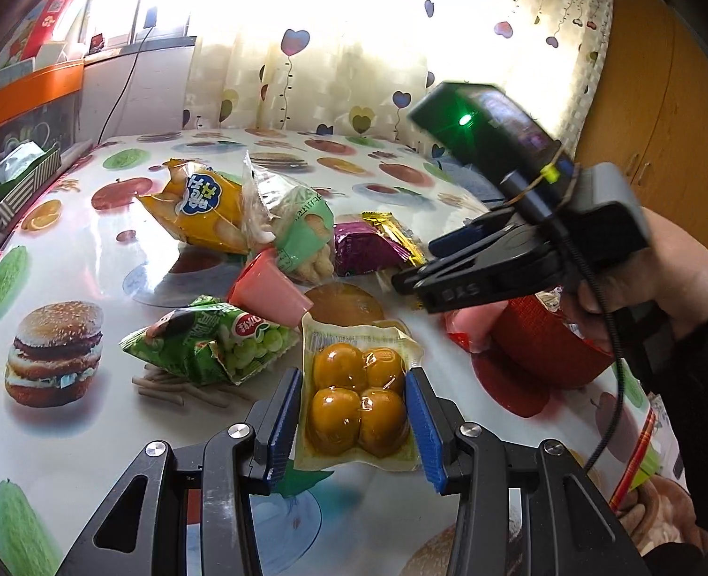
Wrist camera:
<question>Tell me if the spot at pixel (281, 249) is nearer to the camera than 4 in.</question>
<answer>No</answer>
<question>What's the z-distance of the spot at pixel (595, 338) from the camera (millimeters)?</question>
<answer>That's 124 mm.</answer>
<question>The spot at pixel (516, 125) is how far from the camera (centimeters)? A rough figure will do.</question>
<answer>I'd estimate 10 cm.</answer>
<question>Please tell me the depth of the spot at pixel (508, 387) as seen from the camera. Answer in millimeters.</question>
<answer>Roughly 186 mm from the viewpoint.</answer>
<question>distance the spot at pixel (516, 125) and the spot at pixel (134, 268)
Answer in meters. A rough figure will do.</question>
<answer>Roughly 0.26 m.</answer>
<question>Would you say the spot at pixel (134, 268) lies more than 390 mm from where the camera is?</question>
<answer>No</answer>
